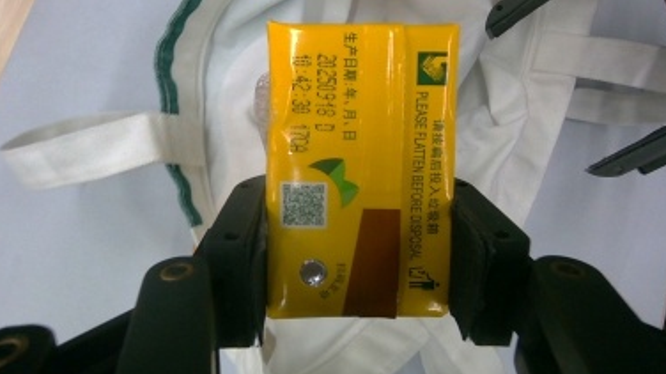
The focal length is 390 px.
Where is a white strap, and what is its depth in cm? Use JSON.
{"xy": [85, 149], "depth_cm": 17.5}
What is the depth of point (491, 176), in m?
0.22
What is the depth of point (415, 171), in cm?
8.6
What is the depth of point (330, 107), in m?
0.09
